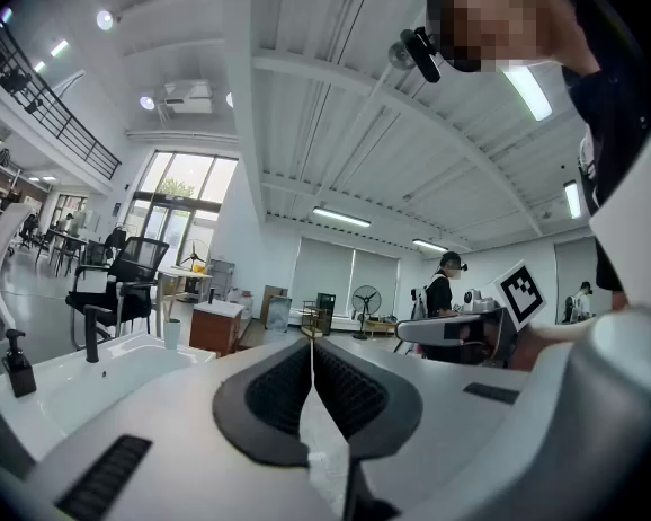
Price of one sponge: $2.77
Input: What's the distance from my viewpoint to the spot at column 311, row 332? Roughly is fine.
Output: It's 4.0 m away.
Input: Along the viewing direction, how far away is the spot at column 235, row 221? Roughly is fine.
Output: 4.1 m.
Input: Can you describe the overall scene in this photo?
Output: This is a wide-angle view of a bright, high-ceilinged indoor space with white walls, tall windows and long ceiling lights. A white sink and a black office chair are on the left, and people stand at the right, at least one wearing a headset. The dark jaws of a gripper hold a pale strip in the foreground.
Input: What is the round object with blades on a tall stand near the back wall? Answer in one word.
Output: Fan
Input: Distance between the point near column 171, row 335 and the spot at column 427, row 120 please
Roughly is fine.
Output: Close to 2.3 m.
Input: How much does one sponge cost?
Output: $2.77
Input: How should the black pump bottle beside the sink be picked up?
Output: Upright, gripping its body
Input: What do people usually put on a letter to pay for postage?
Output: A stamp
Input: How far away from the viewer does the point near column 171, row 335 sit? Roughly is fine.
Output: 0.5 m.
